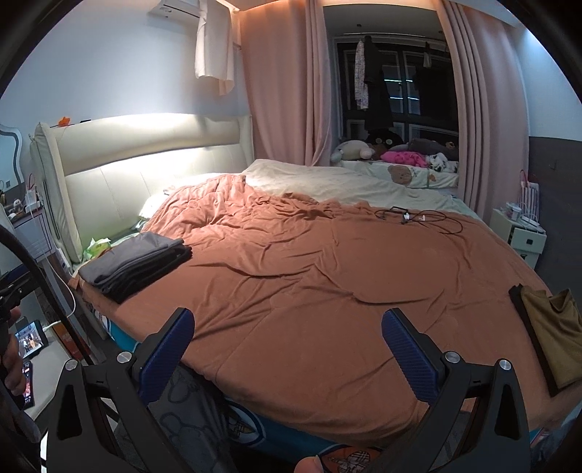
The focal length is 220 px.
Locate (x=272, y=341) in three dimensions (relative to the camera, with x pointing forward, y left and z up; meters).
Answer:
(0.312, 0.030, -0.134)

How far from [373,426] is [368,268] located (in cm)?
32.6

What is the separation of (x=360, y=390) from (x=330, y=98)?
1.913m

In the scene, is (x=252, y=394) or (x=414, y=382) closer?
(x=414, y=382)

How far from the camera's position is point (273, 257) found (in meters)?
0.551

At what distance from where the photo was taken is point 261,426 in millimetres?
279

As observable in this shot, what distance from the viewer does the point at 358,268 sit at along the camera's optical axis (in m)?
0.468

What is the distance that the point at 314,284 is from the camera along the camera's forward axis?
0.431 m

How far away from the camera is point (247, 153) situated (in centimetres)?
192.0

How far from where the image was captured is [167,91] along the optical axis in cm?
115.2

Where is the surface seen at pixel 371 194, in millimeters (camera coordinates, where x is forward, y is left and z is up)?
(1034, -362, 241)

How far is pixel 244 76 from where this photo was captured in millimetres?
1724

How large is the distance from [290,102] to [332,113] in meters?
0.357

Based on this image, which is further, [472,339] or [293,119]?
[293,119]

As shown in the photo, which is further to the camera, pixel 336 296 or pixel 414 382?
pixel 336 296

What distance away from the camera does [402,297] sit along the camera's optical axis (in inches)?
14.53

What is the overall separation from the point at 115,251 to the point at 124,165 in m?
0.706

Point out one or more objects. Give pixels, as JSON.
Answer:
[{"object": "lit phone screen", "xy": [31, 340]}, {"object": "white nightstand", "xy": [520, 233]}]
